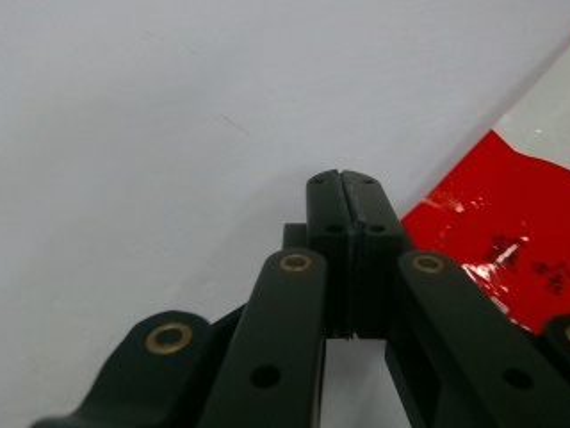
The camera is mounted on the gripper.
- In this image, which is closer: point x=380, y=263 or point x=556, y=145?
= point x=380, y=263
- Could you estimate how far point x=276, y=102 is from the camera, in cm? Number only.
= 12.9
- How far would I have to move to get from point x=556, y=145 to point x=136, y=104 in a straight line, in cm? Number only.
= 13.2
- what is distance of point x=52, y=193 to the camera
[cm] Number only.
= 11.6
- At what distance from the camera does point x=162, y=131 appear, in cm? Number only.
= 12.4
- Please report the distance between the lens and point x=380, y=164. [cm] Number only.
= 12.1
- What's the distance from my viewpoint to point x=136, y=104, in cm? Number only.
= 12.8
